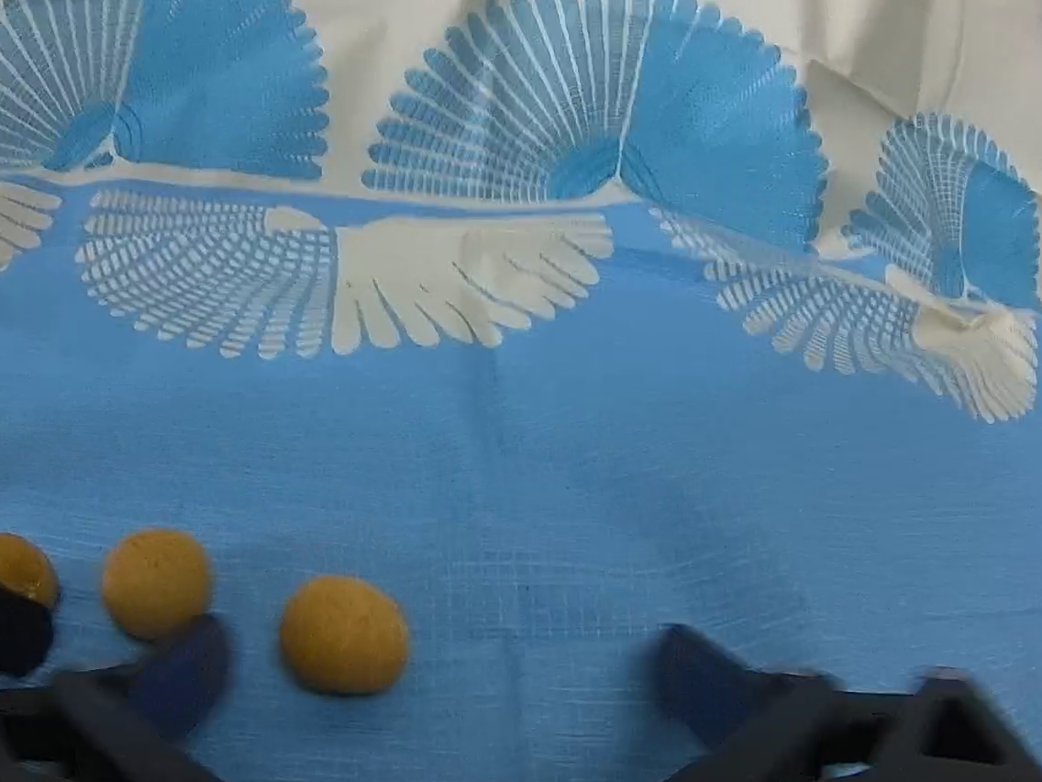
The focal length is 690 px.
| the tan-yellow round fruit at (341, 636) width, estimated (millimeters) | 27 |
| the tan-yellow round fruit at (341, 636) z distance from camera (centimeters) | 13.3 |
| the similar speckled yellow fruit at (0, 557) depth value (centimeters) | 13.5 |
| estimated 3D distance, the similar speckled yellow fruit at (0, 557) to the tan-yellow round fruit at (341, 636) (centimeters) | 8.4 |
